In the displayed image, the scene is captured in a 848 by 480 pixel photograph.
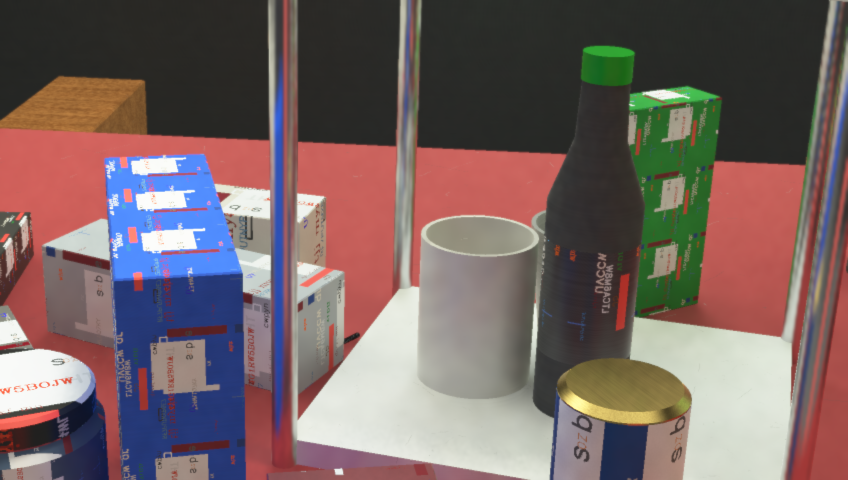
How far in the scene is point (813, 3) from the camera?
11.201 feet

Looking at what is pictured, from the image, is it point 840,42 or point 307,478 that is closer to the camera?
point 307,478

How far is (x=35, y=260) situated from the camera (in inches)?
42.81

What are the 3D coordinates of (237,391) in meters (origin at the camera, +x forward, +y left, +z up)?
(0.574, 0.082, -0.067)

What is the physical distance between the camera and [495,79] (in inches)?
138.28

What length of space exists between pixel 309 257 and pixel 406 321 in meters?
0.102

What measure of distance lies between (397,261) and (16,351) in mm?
414

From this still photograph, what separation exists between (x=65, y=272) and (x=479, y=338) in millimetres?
311

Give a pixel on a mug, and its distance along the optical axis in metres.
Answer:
[476,306], 0.822 metres

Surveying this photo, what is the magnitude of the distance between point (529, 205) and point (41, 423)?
0.750 meters

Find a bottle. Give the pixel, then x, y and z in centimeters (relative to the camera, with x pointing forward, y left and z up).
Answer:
(591, 232), at (77.4, -10.0, 0.4)

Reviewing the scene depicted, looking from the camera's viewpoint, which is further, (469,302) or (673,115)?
(673,115)

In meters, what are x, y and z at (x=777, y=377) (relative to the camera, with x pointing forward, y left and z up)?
(0.891, -0.242, -0.094)

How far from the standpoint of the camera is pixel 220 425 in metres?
0.578

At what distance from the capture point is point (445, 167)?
1.370 m

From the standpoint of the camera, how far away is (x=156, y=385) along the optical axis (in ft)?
1.848

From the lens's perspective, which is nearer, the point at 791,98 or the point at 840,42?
the point at 840,42

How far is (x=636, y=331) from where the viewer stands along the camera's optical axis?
95.4 cm

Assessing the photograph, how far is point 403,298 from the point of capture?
99.6cm
